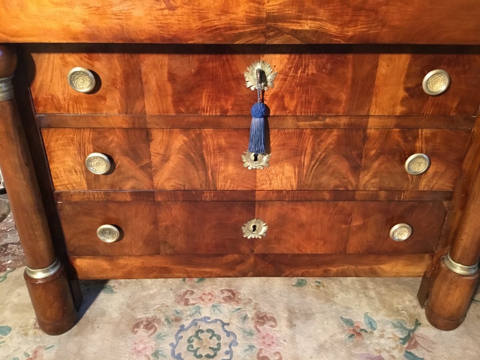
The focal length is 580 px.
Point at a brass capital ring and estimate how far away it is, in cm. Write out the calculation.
Pixel: (43, 271)
Opposite edges: (27, 274), (60, 265)
Span in pixels = √((60 − 27)² + (274 − 265)²) = 34 px
True span ≈ 7.7 cm
Depth = focal length × true span ÷ span in pixels = 580 × 7.7 ÷ 34 = 131.4 cm
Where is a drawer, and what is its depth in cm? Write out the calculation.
Pixel: (229, 172)
Opposite edges: (48, 157), (463, 157)
Span in pixels = 463 − 48 = 415 px
True span ≈ 88.1 cm
Depth = focal length × true span ÷ span in pixels = 580 × 88.1 ÷ 415 = 123.1 cm
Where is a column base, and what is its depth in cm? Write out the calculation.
Pixel: (52, 302)
Opposite edges: (45, 278), (62, 333)
Span in pixels = √((62 − 45)² + (333 − 278)²) = 58 px
True span ≈ 13.0 cm
Depth = focal length × true span ÷ span in pixels = 580 × 13.0 ÷ 58 = 130.0 cm
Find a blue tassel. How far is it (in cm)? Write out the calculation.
Pixel: (257, 129)
Opposite edges: (256, 153), (258, 103)
Span in pixels = √((258 − 256)² + (153 − 103)²) = 50 px
True span ≈ 10.2 cm
Depth = focal length × true span ÷ span in pixels = 580 × 10.2 ÷ 50 = 118.3 cm
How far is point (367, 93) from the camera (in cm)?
117.6
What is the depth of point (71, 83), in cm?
113.9
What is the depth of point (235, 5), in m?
1.057
